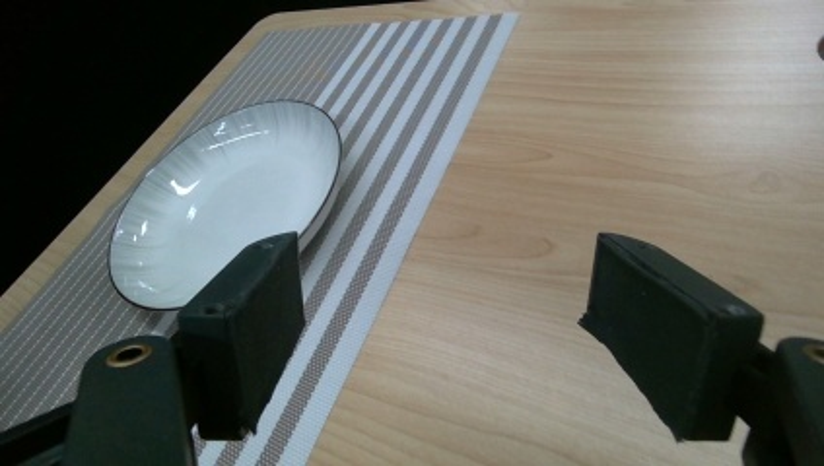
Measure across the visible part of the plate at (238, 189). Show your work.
True size ≈ 17.8 cm
Opposite edges: (110, 254), (341, 146)
Size in pixels = √((341 - 110)² + (254 - 146)²) = 255 px
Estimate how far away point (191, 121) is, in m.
0.425
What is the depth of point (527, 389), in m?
0.188
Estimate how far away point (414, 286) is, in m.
0.236
